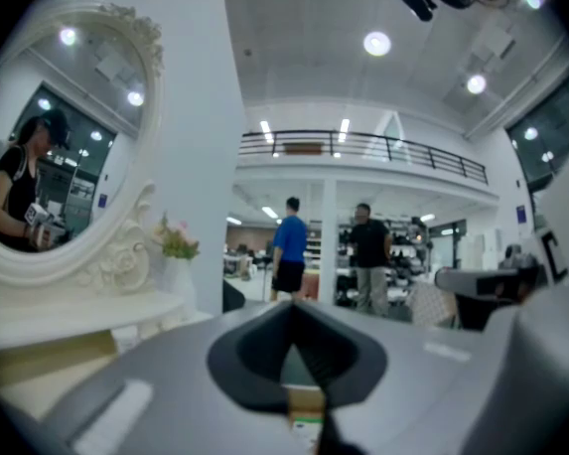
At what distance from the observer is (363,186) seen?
9.043 feet

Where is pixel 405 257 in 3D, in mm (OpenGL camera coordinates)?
(2449, -617, -2499)

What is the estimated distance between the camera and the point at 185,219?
20.80 inches

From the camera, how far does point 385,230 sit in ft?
6.035

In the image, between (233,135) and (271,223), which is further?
(271,223)

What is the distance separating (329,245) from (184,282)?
2.336 m

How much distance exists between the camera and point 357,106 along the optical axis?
3.312 meters

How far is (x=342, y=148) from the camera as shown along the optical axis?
290.9cm

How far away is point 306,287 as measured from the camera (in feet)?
8.471

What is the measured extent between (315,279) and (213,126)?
2603mm

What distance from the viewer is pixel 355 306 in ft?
7.704

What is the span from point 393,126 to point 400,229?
10.395 ft

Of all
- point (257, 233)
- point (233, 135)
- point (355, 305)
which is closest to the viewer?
point (233, 135)

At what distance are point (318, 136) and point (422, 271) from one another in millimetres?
3775

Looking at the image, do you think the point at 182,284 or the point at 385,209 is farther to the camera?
the point at 385,209

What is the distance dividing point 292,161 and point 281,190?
3.405 feet

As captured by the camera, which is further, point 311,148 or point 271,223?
point 271,223

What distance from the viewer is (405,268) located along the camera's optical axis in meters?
2.446

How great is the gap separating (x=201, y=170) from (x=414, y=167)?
11.770 ft

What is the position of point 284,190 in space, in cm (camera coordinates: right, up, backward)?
(-0.2, 91.9, -361.9)

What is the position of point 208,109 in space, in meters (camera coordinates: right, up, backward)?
(-0.366, 0.558, -0.560)

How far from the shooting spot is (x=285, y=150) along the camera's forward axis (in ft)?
9.725

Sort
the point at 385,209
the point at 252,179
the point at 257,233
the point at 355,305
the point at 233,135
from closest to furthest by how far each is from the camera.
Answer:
the point at 233,135 < the point at 355,305 < the point at 252,179 < the point at 385,209 < the point at 257,233
